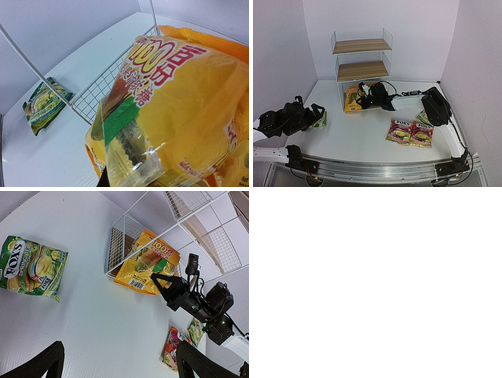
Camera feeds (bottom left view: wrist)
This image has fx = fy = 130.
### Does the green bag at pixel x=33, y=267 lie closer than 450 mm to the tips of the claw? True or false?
True

